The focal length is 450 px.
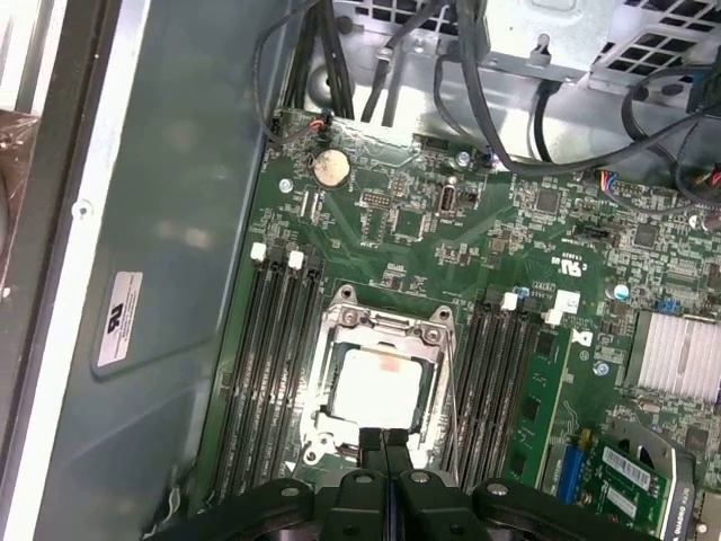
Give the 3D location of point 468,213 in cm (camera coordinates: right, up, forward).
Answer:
(6.2, 3.5, 25.1)

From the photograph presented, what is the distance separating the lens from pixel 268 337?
0.817 feet

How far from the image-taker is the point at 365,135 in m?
0.252

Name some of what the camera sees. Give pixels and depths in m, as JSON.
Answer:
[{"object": "white label", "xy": [118, 319], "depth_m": 0.142}, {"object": "case wall", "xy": [170, 169], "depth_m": 0.154}]

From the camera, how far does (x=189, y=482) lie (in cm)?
24.8

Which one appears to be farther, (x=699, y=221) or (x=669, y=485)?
(x=699, y=221)

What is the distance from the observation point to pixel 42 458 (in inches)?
4.07

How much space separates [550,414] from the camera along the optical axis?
21.7cm

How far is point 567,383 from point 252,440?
0.179 meters

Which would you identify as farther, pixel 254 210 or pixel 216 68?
pixel 254 210

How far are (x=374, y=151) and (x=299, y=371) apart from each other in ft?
0.427

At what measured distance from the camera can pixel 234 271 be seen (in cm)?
25.0

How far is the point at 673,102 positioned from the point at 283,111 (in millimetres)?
232

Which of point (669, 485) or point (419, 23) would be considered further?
point (419, 23)

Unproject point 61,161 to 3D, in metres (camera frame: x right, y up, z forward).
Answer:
(-0.069, 0.026, 0.103)

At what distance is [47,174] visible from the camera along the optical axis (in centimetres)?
10.2

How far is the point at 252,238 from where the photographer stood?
25.3 cm

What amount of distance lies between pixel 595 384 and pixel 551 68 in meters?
0.171
